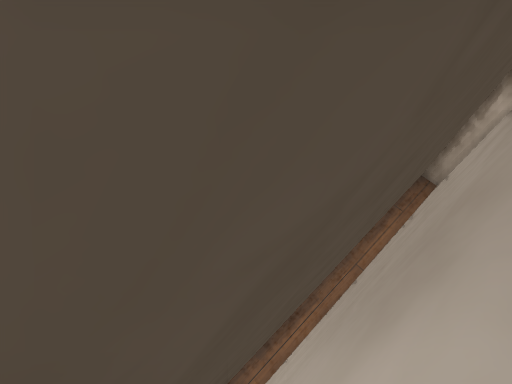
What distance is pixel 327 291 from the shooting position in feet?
7.91

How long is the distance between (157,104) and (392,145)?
50.3cm

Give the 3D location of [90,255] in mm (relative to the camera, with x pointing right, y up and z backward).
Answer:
(-72, -28, -130)

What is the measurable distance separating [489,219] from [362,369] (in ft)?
0.94

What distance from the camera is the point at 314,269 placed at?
1058 mm

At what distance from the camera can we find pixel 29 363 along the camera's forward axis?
15.0cm

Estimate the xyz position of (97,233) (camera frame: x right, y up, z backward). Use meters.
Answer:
(-0.066, -0.017, -0.124)

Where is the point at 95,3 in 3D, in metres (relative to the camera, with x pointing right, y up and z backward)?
(-0.038, 0.045, -0.071)

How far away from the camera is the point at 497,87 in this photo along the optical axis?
2.17 meters

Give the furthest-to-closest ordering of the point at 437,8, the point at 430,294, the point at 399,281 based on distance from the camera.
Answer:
the point at 399,281
the point at 430,294
the point at 437,8

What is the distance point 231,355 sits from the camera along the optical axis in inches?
35.78

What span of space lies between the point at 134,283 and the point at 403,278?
65.6 centimetres

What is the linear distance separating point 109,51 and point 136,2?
0.57 inches

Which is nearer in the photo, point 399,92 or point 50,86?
point 50,86

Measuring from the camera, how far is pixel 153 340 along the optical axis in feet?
0.88

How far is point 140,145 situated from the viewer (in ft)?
0.36

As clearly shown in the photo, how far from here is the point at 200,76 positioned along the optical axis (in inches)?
4.29

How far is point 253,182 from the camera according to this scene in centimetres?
20.3

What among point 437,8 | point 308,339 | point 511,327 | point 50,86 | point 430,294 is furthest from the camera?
point 308,339

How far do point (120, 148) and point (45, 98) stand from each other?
30mm

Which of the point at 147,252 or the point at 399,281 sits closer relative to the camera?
the point at 147,252

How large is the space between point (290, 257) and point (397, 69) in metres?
0.34
